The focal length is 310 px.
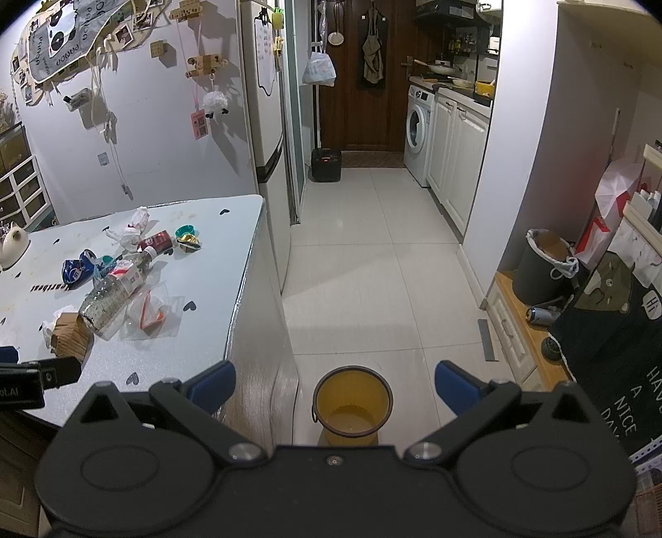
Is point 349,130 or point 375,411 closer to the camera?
point 375,411

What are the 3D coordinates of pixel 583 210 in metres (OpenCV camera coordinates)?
(1.090, -0.346, 1.014)

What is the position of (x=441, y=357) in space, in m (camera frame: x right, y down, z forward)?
(0.465, 0.311, 1.302)

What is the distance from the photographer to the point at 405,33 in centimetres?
212.9

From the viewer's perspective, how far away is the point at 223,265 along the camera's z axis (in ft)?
1.981

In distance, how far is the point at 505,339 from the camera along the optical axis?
127.3 centimetres

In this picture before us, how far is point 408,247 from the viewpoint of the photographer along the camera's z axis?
188.0cm

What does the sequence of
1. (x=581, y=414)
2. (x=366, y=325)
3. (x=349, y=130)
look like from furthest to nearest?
(x=349, y=130) → (x=366, y=325) → (x=581, y=414)

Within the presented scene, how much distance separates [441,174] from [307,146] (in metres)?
1.253

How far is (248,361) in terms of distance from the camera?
1.848 feet

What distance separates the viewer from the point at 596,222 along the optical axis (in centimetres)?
89.2

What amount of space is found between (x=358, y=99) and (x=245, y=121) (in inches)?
86.80

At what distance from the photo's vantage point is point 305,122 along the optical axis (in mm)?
2447

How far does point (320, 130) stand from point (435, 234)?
1.715 meters

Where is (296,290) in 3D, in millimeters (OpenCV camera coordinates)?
(-216, 13, 1618)

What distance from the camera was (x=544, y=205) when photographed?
3.448 feet

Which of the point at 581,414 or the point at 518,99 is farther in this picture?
the point at 518,99

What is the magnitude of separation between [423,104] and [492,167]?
4.002 ft

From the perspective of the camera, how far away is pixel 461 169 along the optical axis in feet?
5.553

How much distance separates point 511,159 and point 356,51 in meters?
2.127

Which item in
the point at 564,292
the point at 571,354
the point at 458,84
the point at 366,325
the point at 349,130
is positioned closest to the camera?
the point at 571,354

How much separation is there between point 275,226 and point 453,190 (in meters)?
1.207

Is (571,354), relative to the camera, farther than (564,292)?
No
